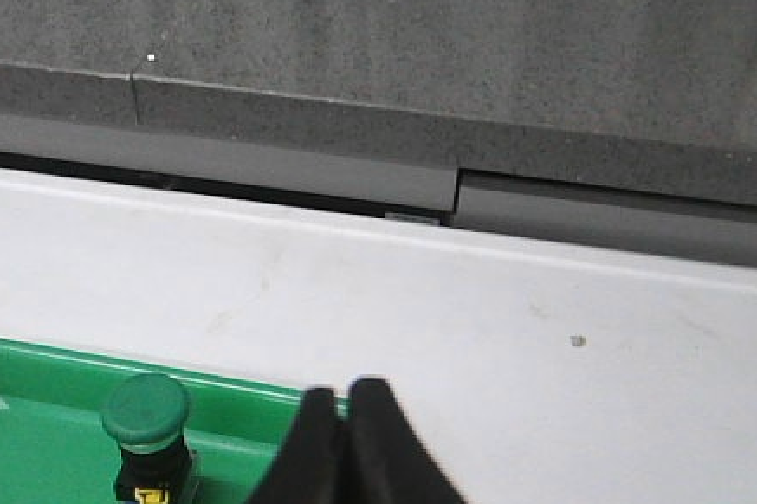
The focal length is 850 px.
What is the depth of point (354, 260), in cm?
57.7
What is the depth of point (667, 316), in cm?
53.9
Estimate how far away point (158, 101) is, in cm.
58.1
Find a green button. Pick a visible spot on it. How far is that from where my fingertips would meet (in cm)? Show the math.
Where the fingertips would meet: pixel (359, 449), depth ≈ 11.7 cm
Green button: pixel (144, 413), depth ≈ 37.5 cm
Forward = object depth - fingertip depth = 37.5 - 11.7 = 25.8 cm
Right of the fingertips ≈ -8.8 cm
Down from the fingertips ≈ 5.5 cm
Straight-line distance = √(forward² + right² + down²) = √(25.8² + (-8.8)² + 5.5²) = 27.8 cm
